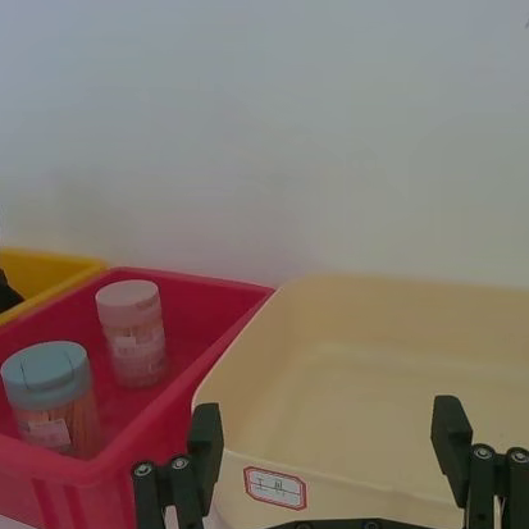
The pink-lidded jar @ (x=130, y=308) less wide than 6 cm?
Yes.
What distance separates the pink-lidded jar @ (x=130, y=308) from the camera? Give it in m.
The camera is 0.395 m from the pink-lidded jar @ (x=130, y=308).
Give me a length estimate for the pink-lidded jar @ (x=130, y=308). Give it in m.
It comes to about 0.091 m.
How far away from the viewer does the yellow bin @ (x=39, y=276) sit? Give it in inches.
Around 21.1 in.
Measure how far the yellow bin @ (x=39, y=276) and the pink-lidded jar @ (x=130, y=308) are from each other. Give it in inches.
It comes to 8.2 in.
